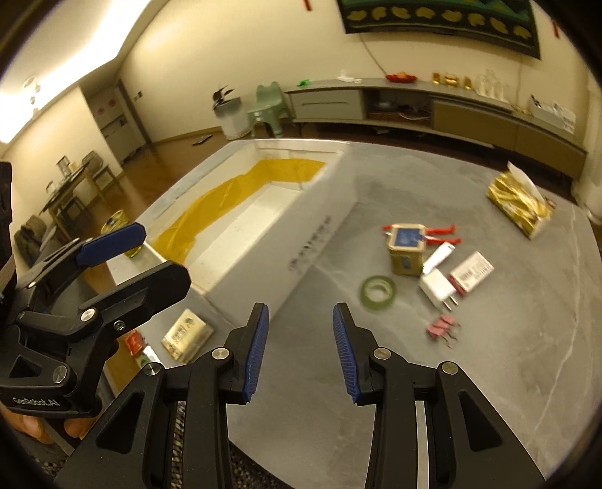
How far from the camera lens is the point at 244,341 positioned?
0.088 metres

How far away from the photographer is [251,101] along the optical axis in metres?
2.144

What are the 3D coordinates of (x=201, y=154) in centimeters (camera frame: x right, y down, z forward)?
(-111.0, -108.7, 235.1)

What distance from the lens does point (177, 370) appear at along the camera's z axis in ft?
0.230

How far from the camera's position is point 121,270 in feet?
1.632

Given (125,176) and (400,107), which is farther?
(125,176)

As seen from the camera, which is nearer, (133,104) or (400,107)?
(400,107)

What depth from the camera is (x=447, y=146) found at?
1.260 metres

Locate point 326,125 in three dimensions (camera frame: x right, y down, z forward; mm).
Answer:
(271, -1153, 1935)

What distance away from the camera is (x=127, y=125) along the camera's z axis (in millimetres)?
3816

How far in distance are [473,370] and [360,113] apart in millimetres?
1652

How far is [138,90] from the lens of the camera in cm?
297.9

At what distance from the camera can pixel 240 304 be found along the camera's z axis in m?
0.241

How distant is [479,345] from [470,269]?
0.348 feet

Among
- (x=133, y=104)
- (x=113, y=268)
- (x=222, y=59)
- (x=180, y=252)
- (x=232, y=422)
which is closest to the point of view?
(x=232, y=422)

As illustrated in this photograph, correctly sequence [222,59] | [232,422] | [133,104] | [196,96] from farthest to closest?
1. [133,104]
2. [196,96]
3. [222,59]
4. [232,422]

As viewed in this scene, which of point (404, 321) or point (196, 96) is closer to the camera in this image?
point (404, 321)

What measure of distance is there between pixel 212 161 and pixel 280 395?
80.5 cm

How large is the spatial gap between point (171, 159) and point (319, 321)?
10.788 ft

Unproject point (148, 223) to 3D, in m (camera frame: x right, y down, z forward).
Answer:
(-0.461, -0.080, 0.611)

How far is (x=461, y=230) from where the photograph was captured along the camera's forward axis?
12.43 inches

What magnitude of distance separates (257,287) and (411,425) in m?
0.226

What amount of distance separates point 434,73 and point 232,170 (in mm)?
1654
